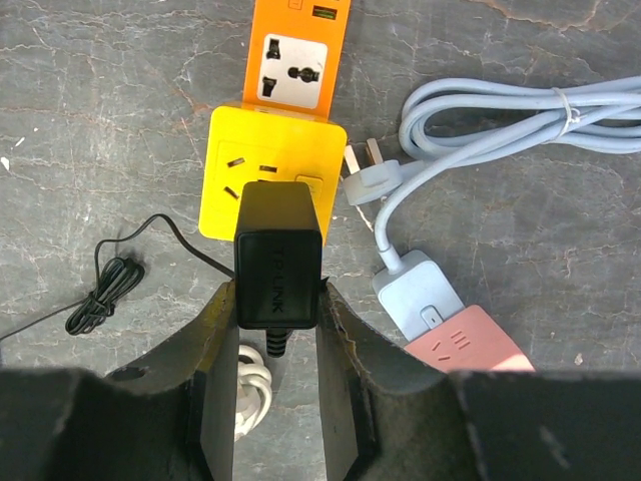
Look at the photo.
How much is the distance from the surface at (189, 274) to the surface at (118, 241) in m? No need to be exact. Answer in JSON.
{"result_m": 0.05}

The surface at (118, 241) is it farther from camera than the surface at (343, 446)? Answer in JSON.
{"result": true}

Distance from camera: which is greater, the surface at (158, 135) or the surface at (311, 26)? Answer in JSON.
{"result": "surface at (158, 135)"}

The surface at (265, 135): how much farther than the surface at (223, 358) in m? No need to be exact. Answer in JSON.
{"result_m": 0.09}

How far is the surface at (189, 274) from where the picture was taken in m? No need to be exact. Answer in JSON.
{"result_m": 0.29}

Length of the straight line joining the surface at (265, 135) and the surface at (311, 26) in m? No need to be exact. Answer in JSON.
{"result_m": 0.08}

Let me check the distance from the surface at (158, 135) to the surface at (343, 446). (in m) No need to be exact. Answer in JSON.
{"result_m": 0.24}

